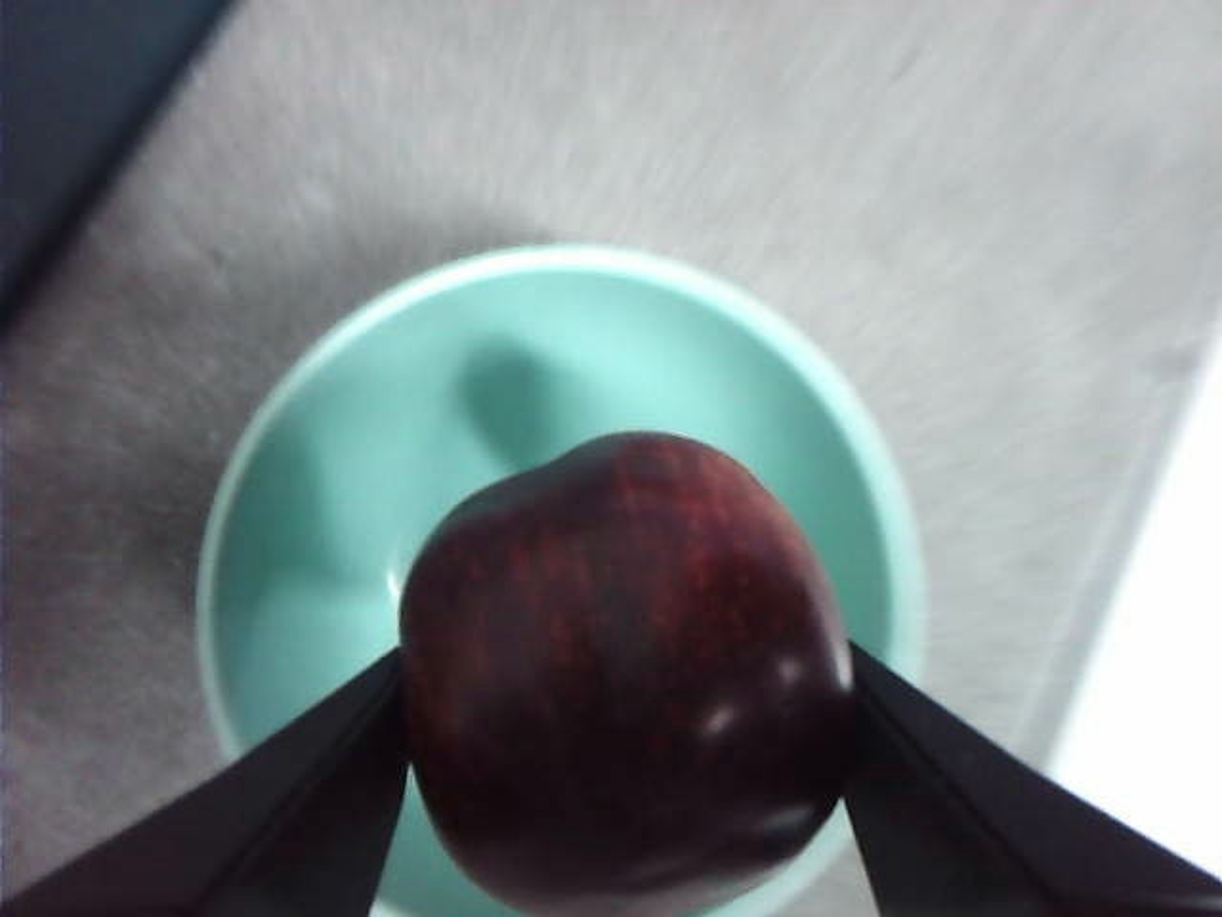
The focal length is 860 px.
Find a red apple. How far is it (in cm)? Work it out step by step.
Position in the image: (625, 650)
Edge pixels: (414, 751), (836, 610)
Apparent size = √((836 - 414)² + (751 - 610)²) = 445 px
Physical size ≈ 5.2 cm
Depth = focal length · physical size / apparent size = 860 · 5.2 / 445 = 10.0 cm
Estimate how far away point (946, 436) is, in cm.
22.1
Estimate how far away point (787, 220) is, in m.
0.220
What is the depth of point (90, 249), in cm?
19.3
